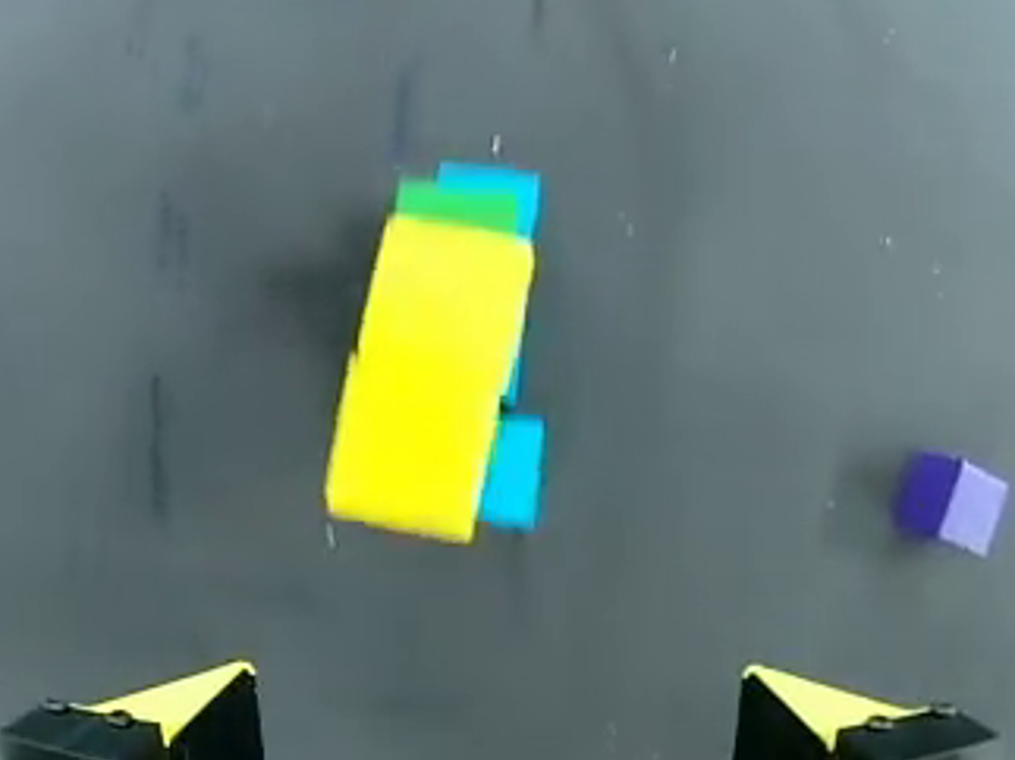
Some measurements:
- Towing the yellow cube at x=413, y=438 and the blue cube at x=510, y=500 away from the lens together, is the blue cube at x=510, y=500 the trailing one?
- no
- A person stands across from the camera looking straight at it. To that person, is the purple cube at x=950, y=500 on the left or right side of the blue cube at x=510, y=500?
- left
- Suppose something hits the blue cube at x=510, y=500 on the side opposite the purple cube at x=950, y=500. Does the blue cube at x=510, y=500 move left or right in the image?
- right
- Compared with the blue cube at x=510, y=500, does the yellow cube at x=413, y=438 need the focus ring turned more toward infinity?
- no
